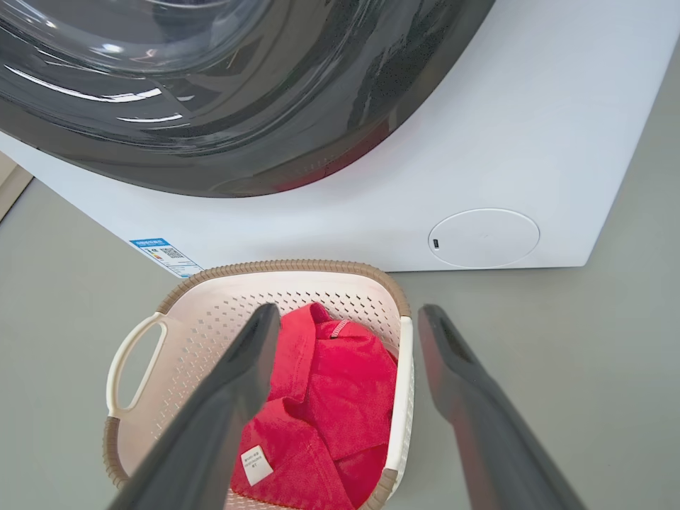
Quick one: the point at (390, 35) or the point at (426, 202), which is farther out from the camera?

the point at (426, 202)

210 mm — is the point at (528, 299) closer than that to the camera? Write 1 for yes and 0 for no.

0

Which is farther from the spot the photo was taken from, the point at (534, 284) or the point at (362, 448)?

the point at (534, 284)

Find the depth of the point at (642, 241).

366 mm

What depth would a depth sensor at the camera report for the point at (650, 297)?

336 mm

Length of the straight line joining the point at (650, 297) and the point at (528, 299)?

112 mm

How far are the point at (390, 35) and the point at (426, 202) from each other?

169 mm

